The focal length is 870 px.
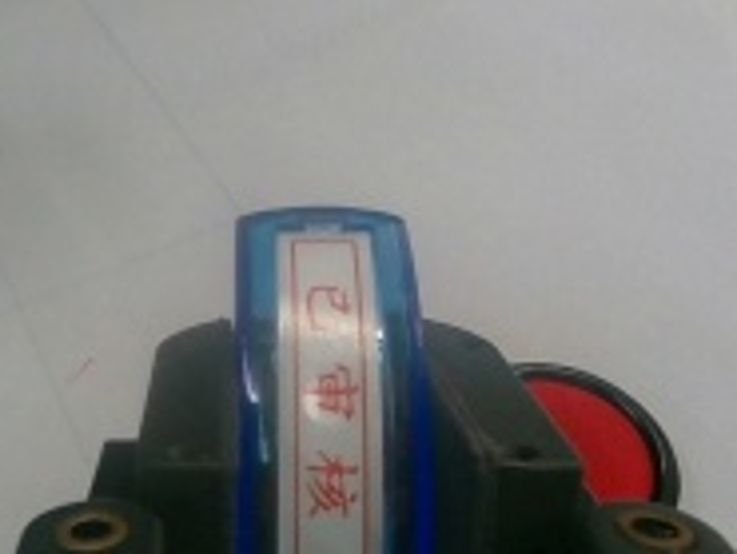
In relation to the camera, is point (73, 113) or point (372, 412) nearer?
point (372, 412)

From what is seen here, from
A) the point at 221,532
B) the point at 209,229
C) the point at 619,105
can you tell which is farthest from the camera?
the point at 619,105

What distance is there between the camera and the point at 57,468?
0.851 ft

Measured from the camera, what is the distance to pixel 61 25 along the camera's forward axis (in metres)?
0.431

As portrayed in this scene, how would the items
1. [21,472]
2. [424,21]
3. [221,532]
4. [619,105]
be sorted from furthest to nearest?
1. [424,21]
2. [619,105]
3. [21,472]
4. [221,532]

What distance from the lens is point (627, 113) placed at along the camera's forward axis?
1.242 feet

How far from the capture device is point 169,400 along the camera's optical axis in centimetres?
8.4

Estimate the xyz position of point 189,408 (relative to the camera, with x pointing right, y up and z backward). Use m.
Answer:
(-0.018, -0.013, -0.083)

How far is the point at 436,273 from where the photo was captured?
31.7 cm

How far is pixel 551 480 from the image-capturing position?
0.076 m

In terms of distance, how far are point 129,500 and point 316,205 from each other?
0.273m

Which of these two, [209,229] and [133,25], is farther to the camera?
[133,25]

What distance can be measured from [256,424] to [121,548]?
2.4cm

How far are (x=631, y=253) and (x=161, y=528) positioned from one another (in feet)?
0.916

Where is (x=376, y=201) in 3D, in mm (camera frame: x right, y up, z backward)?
(2, 29, -343)

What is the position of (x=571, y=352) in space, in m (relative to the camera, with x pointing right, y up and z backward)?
(0.065, -0.025, -0.294)

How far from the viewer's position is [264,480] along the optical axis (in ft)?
0.277

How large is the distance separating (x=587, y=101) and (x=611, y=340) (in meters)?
0.128

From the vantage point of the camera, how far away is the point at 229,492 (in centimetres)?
7.3

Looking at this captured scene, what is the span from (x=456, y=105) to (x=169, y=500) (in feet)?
1.081

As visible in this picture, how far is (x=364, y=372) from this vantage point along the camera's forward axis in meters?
0.089

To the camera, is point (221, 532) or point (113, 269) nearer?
point (221, 532)

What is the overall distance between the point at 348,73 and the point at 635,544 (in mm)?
347
